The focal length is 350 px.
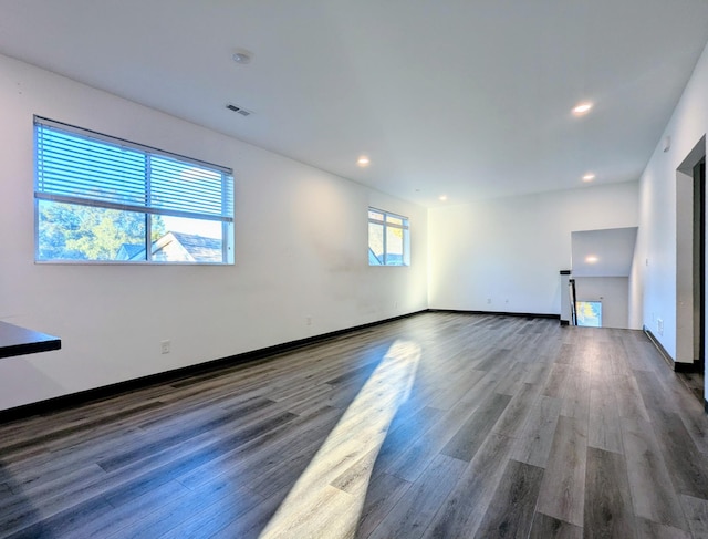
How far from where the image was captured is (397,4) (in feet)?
7.05

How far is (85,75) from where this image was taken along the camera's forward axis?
2.86m

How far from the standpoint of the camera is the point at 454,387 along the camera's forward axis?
3.15 meters

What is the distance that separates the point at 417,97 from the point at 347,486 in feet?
10.5

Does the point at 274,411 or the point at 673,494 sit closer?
the point at 673,494

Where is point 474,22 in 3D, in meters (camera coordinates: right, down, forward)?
(0.80, -1.64, 2.30)

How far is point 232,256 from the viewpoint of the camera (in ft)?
13.8

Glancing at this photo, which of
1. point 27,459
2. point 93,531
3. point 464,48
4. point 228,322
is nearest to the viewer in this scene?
point 93,531

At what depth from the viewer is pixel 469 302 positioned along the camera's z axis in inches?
331

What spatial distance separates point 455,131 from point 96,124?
364cm

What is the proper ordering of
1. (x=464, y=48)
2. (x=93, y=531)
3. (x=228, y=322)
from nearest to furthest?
(x=93, y=531) < (x=464, y=48) < (x=228, y=322)

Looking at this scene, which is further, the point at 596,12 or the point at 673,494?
the point at 596,12

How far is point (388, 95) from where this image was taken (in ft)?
10.6

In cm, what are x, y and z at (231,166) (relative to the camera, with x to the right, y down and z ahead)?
(-149, -125, 421)

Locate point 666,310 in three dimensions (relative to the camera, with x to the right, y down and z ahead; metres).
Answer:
(3.68, 0.48, 4.08)

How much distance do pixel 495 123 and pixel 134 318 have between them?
14.0ft

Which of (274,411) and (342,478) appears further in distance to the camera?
(274,411)

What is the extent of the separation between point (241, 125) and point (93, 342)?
2.60 m

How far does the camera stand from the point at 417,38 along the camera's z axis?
245 cm

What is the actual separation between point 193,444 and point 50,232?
2.17 metres

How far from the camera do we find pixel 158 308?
11.4 feet

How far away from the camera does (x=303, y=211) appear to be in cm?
522

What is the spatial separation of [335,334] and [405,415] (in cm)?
327
